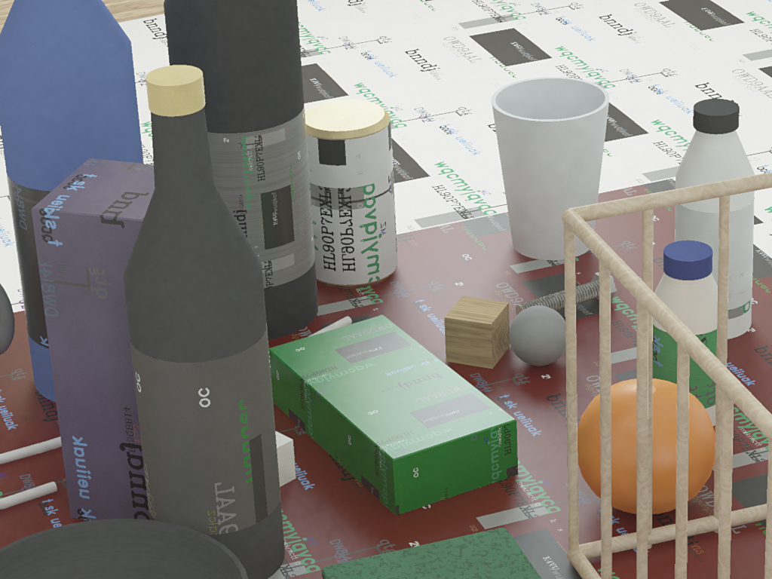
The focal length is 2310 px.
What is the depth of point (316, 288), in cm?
161.6
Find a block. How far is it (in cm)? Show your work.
Position in the image: (477, 332)
Edges: (471, 365), (481, 299)
Apparent size = √((481 - 471)² + (365 - 299)²) = 67 px
Real size ≈ 4.6 cm
Distance = focal length × real size / apparent size = 2310 × 4.6 / 67 = 158.6 cm
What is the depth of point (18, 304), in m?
3.043
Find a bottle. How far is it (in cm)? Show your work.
Position in the image: (201, 344)
Edges: (175, 66), (215, 539)
Apparent size = √((215 - 175)² + (539 - 66)²) = 475 px
Real size ≈ 27.0 cm
Distance = focal length × real size / apparent size = 2310 × 27.0 / 475 = 131.3 cm
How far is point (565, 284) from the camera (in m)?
1.247
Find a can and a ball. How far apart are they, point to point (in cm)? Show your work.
Can: at (351, 193), depth ≈ 161.8 cm
Ball: at (537, 335), depth ≈ 151.5 cm
Offset across the image ≈ 15.7 cm
Depth offset = 161.8 - 151.5 = 10.3 cm
Straight-line distance = √(offset across the image² + depth offset²) = √(15.7² + 10.3²) = 18.8 cm
